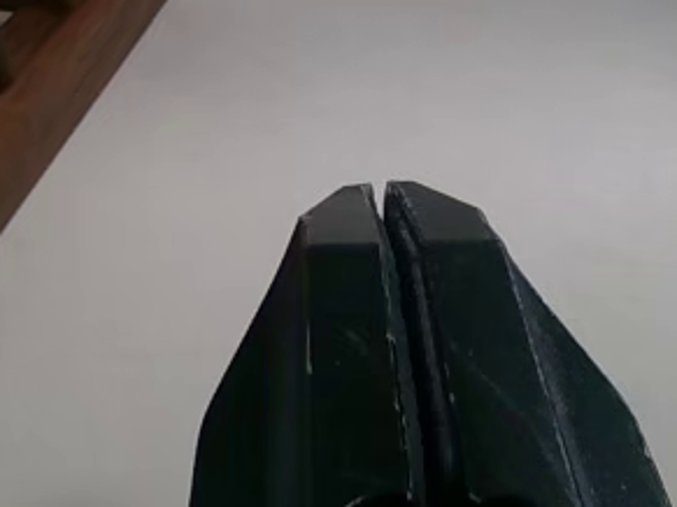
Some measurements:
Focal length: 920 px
Q1. Which one's further back, the point at (340,287) or the point at (189,91)?
A1. point at (189,91)

Q2. Which one's further back, the point at (580,129) or the point at (636,470)?
A2. point at (580,129)

Q3. Which one's further back, the point at (654,110) or the point at (436,429)?
A3. point at (654,110)

